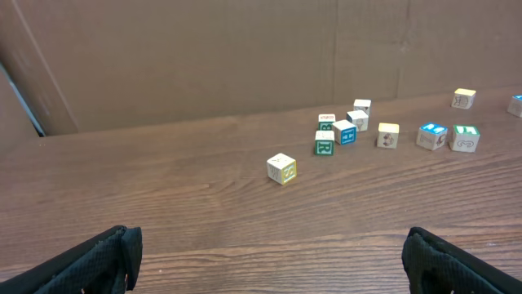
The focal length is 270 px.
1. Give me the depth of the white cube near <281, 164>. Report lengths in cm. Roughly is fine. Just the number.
38
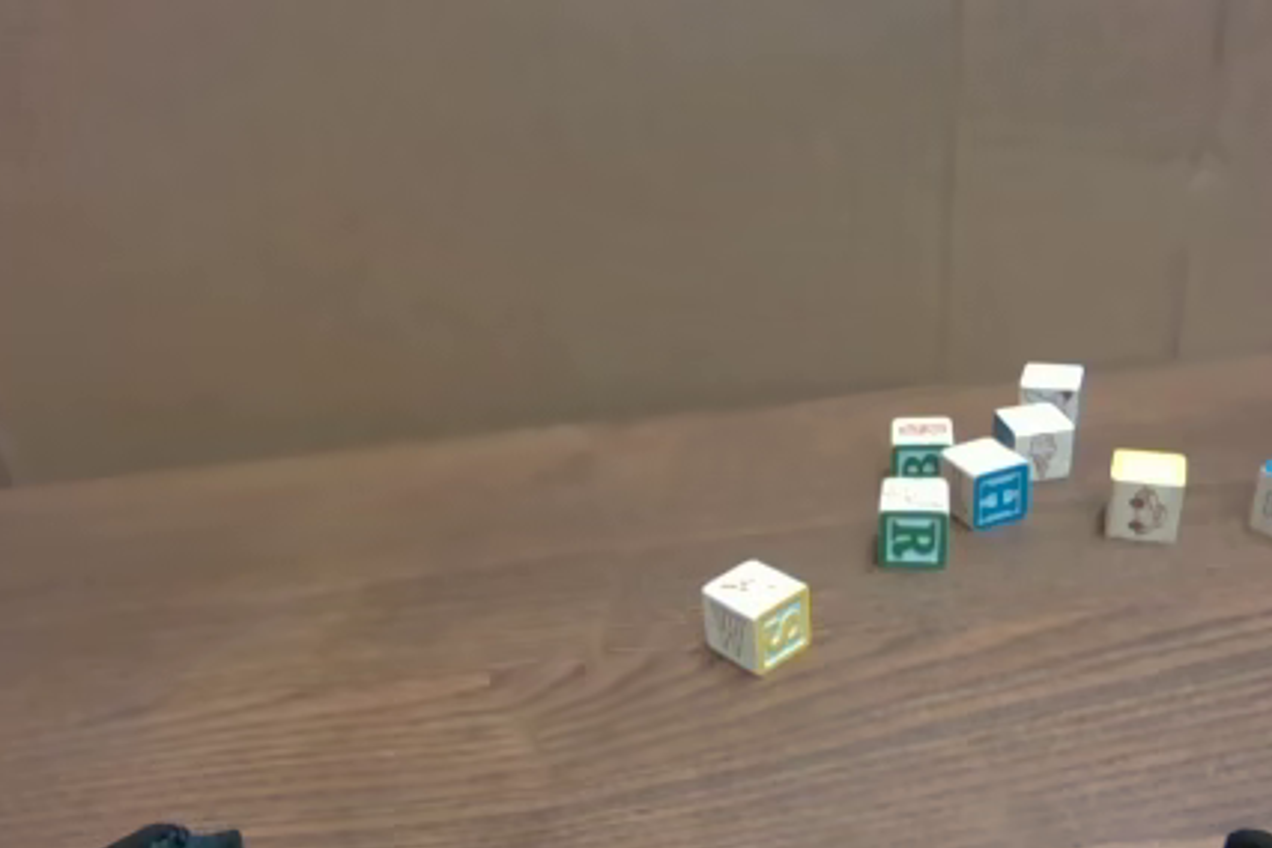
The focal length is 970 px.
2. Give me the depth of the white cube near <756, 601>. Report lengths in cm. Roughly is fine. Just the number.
38
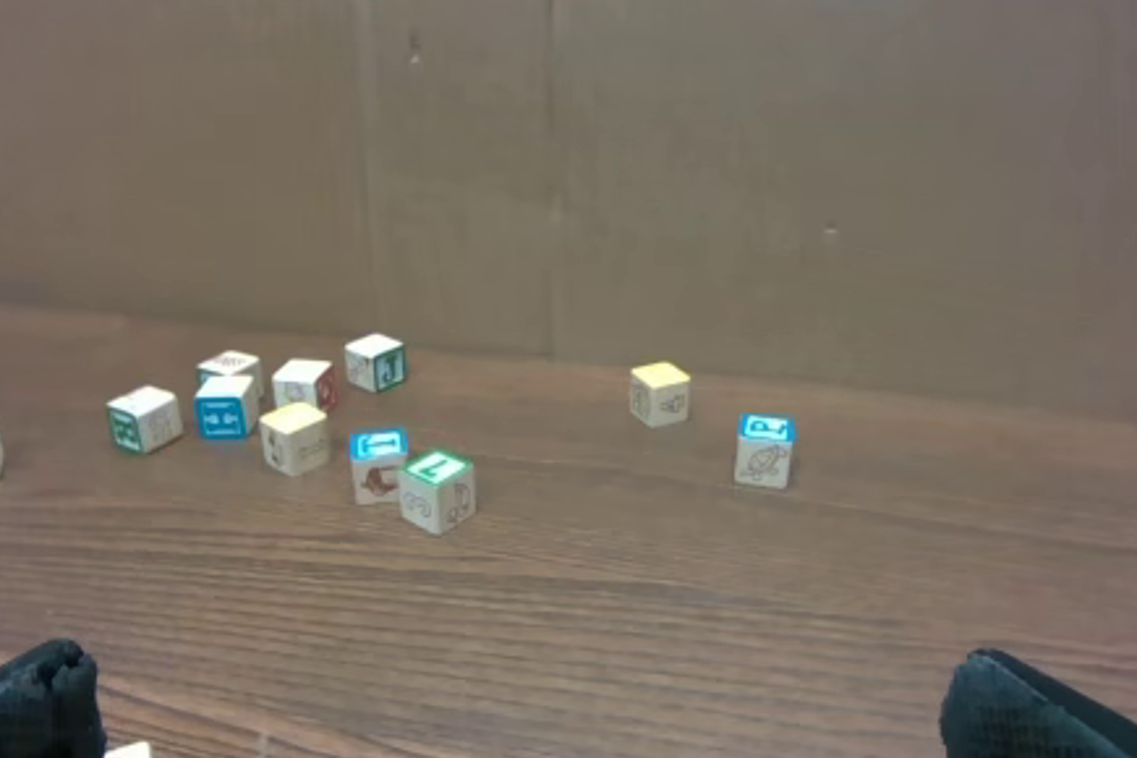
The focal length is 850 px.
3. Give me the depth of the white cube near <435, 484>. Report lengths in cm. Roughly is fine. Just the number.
43
